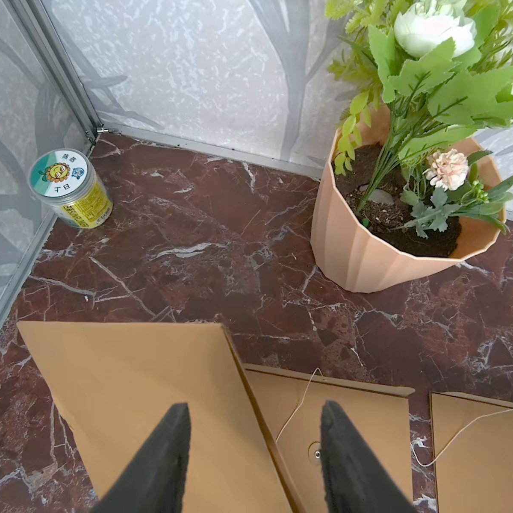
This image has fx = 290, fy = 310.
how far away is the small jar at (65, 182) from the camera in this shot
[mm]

398 millimetres.

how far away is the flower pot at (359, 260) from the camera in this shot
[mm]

335 millimetres.

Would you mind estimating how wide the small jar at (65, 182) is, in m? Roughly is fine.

0.08 metres.

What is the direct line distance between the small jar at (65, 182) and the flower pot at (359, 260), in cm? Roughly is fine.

40 centimetres.

